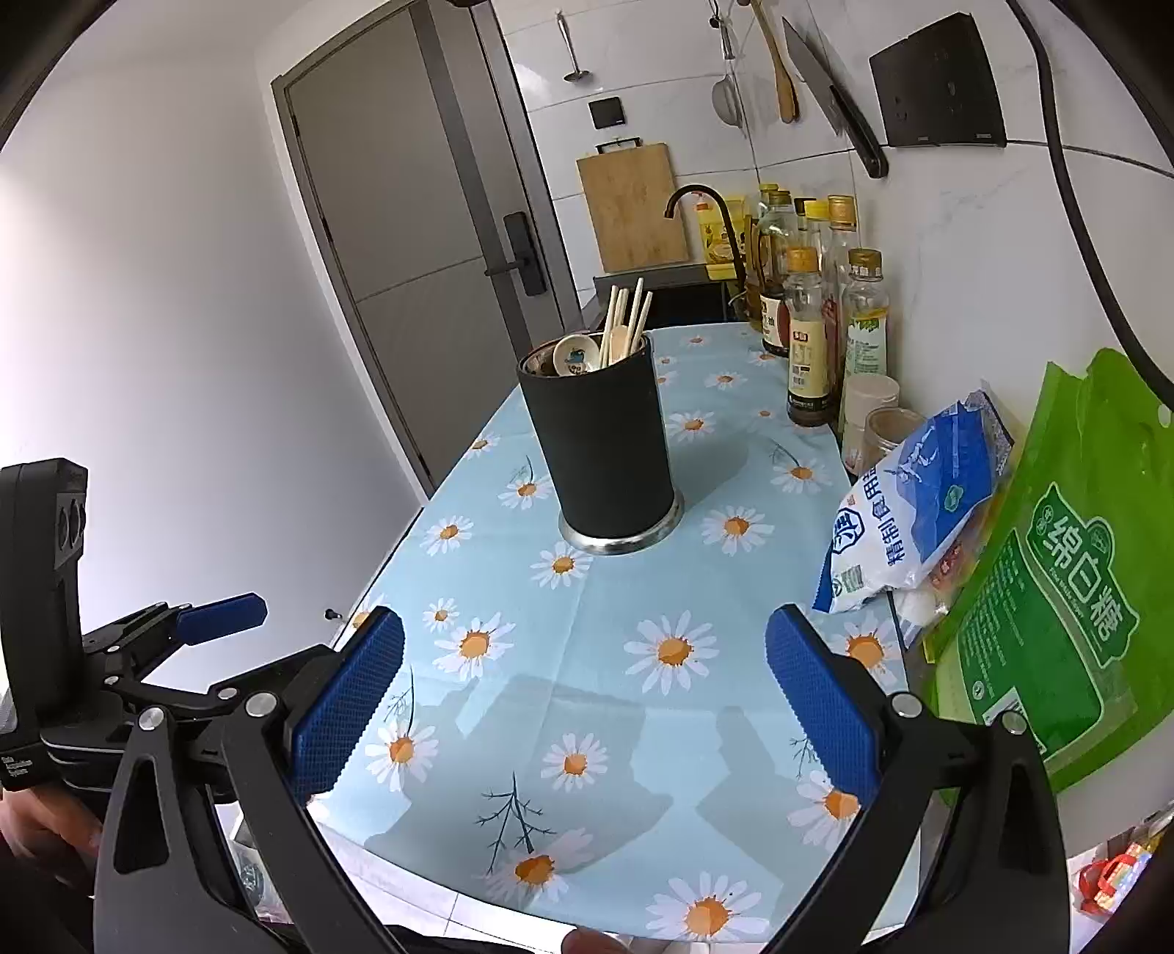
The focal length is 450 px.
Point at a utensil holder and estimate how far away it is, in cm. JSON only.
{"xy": [596, 425], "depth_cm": 32.4}
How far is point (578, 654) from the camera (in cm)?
31.1
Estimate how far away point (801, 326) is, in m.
0.41
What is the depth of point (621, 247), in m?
1.17
